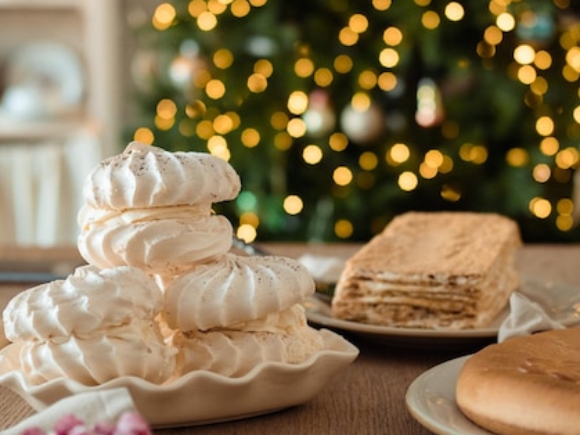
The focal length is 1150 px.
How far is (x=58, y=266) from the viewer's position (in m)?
1.59

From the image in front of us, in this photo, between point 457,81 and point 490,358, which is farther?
point 457,81

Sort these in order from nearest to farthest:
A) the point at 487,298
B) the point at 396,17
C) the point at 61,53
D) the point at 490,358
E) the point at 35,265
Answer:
the point at 490,358
the point at 487,298
the point at 35,265
the point at 396,17
the point at 61,53

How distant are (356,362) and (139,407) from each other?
317 mm

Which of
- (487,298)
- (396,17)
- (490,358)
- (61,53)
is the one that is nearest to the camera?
(490,358)

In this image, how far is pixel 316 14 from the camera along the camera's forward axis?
3123 mm

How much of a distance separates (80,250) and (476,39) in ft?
7.43

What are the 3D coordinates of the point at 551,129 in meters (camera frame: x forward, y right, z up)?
(3.04, 0.70, 0.23)

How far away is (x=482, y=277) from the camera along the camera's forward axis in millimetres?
1184

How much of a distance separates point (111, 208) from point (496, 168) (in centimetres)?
231

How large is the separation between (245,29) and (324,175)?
17.8 inches

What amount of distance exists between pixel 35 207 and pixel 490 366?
2.91 m

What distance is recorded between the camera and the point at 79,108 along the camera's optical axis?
3.78 meters

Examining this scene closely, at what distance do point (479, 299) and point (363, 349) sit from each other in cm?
13

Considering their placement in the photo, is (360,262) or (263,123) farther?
(263,123)

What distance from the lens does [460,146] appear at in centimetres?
304

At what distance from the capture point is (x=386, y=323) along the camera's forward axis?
1.19 metres

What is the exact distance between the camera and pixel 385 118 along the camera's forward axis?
3.17 m

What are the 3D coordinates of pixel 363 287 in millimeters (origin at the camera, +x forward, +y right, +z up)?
(1228, 79, -75)

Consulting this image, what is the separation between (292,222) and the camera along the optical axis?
10.5ft

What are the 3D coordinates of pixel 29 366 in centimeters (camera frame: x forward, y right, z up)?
(89, -20, -11)

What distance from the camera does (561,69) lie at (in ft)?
10.1
